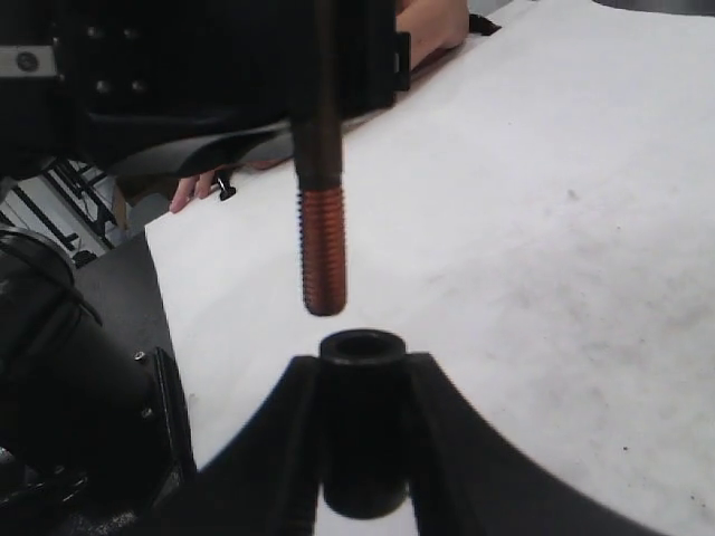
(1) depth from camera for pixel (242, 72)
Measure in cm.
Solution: 10.8 cm.
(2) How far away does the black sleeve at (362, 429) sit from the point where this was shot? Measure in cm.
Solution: 10.5 cm.
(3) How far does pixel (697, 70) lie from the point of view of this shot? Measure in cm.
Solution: 47.9 cm.
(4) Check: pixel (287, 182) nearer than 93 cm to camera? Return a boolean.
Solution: True
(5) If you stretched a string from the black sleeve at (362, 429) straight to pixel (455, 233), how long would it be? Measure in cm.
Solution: 34.5 cm.
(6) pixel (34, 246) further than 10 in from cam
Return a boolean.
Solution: True
